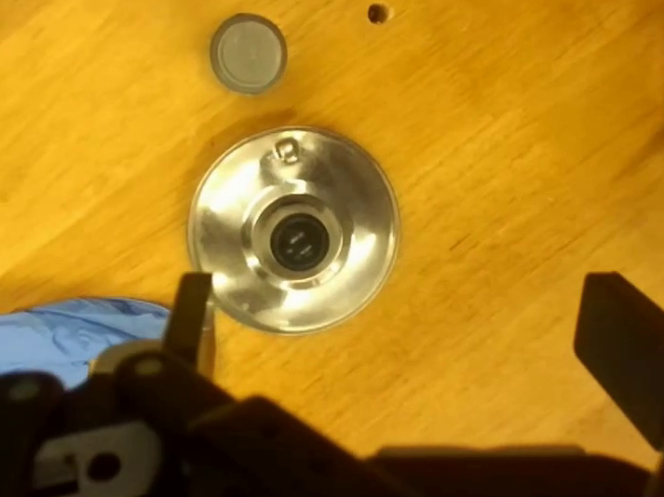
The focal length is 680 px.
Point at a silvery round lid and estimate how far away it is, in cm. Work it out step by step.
Position in the image: (291, 229)
Endpoints: (188, 230), (399, 230)
Size in the image = 399 - 188 = 211 px
Actual size ≈ 9.5 cm
Distance = focal length × actual size / size in the image = 680 × 9.5 / 211 = 30.6 cm
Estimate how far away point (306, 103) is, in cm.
30.4
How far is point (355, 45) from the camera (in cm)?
30.0
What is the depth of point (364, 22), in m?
0.299
